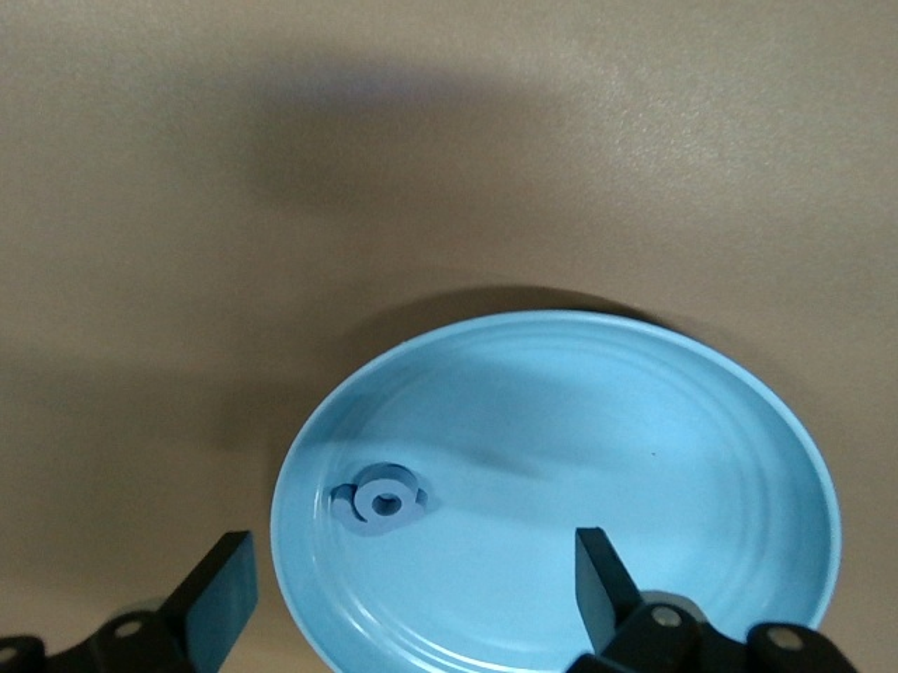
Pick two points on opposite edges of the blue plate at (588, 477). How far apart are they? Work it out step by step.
Actual size ≈ 18.3 cm
Edge pixels: (275, 492), (834, 492)
Apparent size = 834 − 275 = 559 px
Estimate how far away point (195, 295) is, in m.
0.192
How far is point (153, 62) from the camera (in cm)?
16.6
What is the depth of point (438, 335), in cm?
16.2
